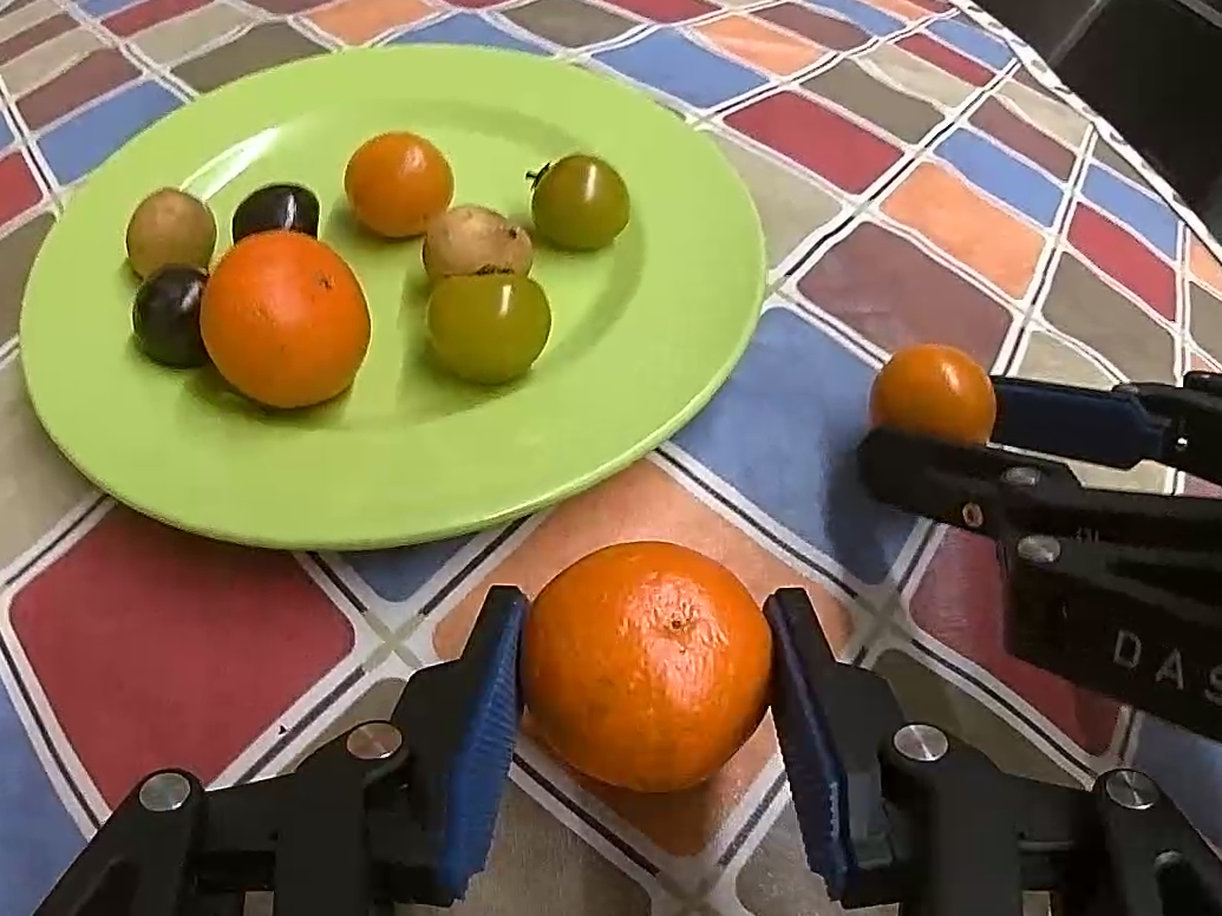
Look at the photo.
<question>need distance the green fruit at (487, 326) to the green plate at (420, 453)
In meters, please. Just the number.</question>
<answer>0.032</answer>
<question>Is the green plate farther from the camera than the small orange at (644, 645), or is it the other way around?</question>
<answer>green plate</answer>
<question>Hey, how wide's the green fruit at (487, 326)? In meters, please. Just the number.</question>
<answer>0.028</answer>
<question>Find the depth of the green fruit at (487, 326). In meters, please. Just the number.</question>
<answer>0.158</answer>
